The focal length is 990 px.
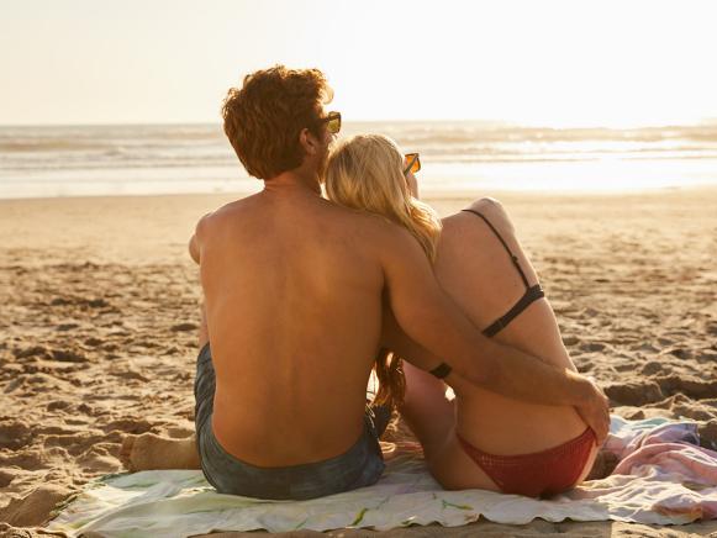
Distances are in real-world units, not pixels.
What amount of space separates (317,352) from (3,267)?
7091mm

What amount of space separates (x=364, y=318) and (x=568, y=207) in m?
11.4

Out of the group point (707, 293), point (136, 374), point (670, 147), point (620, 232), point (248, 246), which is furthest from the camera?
point (670, 147)

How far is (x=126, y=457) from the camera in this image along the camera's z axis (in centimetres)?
395

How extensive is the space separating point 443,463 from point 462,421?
0.20 meters

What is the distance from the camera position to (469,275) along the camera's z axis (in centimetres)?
302

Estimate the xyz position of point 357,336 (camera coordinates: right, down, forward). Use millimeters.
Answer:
(-4, 201, 2948)

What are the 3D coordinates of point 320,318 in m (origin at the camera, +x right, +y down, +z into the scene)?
(-0.11, 0.15, 2.89)

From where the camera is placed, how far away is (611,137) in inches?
1443

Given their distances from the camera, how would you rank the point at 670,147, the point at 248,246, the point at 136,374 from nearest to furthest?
the point at 248,246
the point at 136,374
the point at 670,147

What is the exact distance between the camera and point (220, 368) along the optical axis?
10.1 feet

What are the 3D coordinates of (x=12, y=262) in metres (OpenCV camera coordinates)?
(-3.32, -0.07, 9.55)

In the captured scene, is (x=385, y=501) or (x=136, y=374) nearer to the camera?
(x=385, y=501)

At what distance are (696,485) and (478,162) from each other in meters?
22.4

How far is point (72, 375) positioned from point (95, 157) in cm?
2295

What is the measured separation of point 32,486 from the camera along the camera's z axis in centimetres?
387

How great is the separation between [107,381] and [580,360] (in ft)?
8.73

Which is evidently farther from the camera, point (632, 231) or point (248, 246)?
point (632, 231)

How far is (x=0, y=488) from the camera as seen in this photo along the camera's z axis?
3.96 m

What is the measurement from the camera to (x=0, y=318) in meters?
7.06

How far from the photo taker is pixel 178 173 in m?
22.4

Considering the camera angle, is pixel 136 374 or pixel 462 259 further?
pixel 136 374

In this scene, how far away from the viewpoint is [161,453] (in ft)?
12.7
